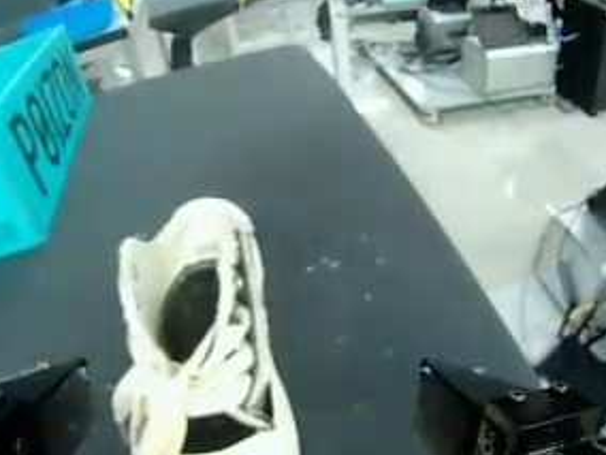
Between pixel 304,336 and the sneaker at 197,370, which is nearer the lens? The sneaker at 197,370
Work out how far pixel 176,411 is from the camera's viewpoint. 209 mm
depth of pixel 314,441 262 mm
Find the depth of pixel 389,377. 290 mm
Given pixel 504,137 and pixel 274,434, return the one closer to the camera. Pixel 274,434
